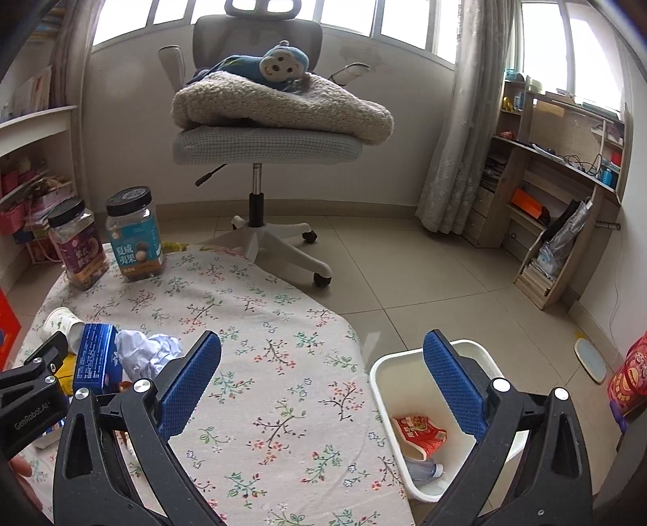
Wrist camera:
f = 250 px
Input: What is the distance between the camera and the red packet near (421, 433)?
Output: 41.1 cm
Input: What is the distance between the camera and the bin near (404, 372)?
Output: 35.1 cm
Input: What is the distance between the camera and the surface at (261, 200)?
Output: 80.1 cm
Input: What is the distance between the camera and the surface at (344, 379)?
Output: 29.7 cm
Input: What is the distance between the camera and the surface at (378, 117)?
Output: 55.4 cm
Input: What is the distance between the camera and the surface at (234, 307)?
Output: 37.2 cm
